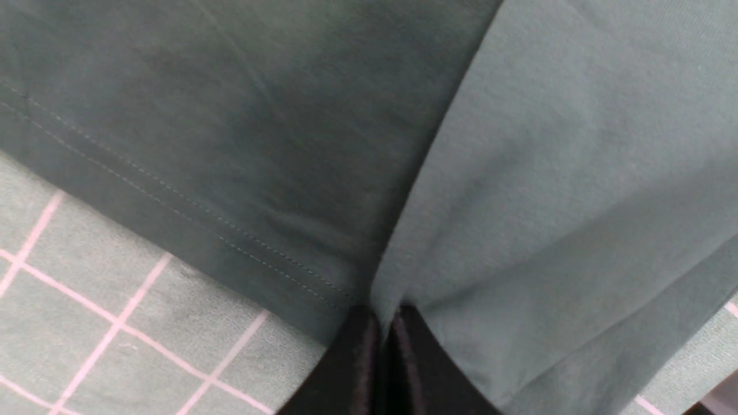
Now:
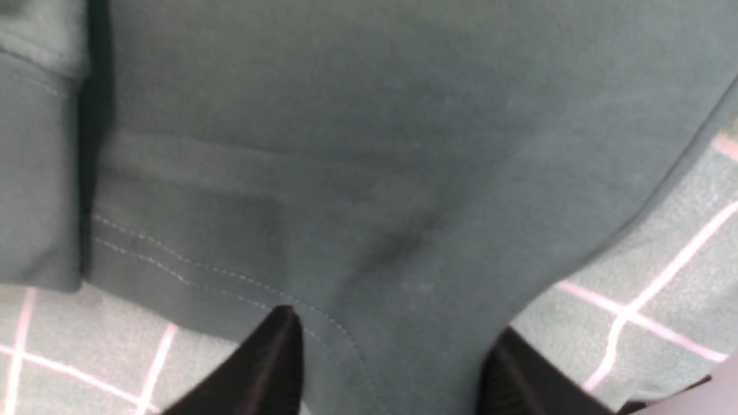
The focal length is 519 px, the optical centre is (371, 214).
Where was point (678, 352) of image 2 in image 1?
out of view
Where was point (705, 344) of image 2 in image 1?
out of view
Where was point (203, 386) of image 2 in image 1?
on the gripper
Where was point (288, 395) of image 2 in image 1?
on the gripper
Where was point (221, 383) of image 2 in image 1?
on the gripper
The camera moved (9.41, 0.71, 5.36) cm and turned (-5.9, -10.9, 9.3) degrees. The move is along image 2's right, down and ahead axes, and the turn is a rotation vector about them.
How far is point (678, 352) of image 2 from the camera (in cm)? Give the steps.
Match in image 1: out of view, so can't triangulate
Depth by eye ≈ 12.4 cm
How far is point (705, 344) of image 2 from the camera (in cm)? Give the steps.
Match in image 1: out of view, so can't triangulate
Depth by eye ≈ 12.2 cm
